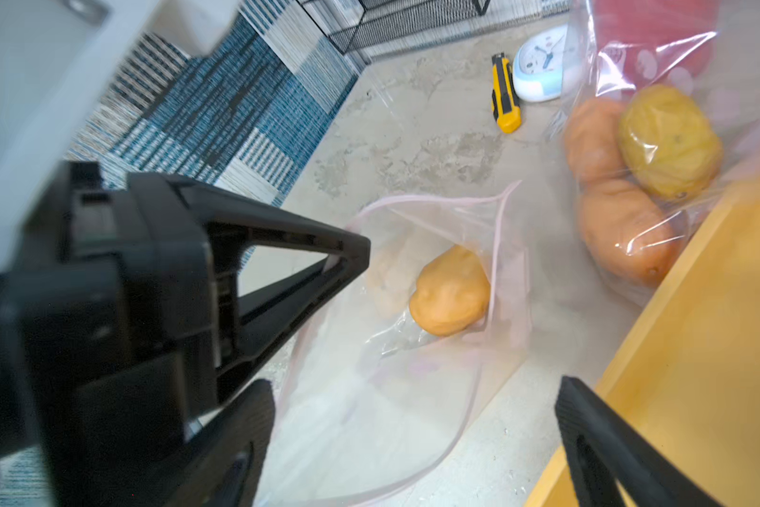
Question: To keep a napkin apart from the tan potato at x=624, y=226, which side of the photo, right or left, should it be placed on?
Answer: left

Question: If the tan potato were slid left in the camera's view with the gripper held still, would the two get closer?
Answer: yes

